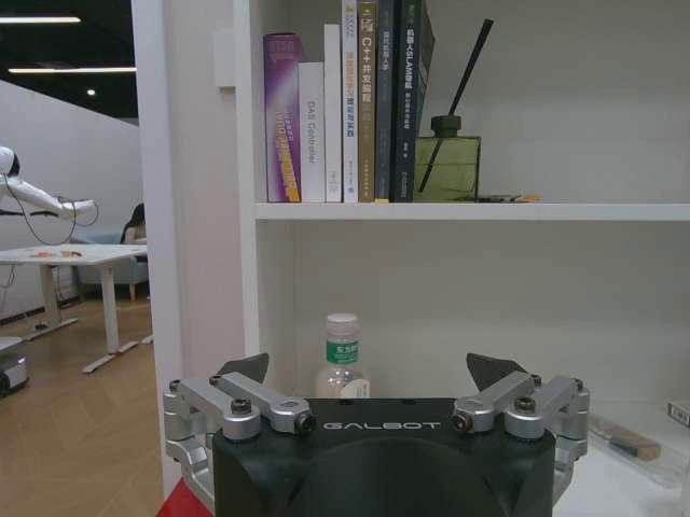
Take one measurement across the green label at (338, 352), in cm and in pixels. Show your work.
Physical size ≈ 3.8 cm
Edge pixels: (327, 352), (357, 352)
Apparent size = 357 - 327 = 30 px
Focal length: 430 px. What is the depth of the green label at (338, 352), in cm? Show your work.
Depth = focal length * physical size / apparent size = 430 * 3.8 / 30 = 54.5 cm
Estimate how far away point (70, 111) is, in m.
4.429
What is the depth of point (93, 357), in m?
3.031
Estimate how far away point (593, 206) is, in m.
0.461
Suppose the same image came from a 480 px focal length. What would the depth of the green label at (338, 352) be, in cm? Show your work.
Depth = focal length * physical size / apparent size = 480 * 3.8 / 30 = 60.8 cm
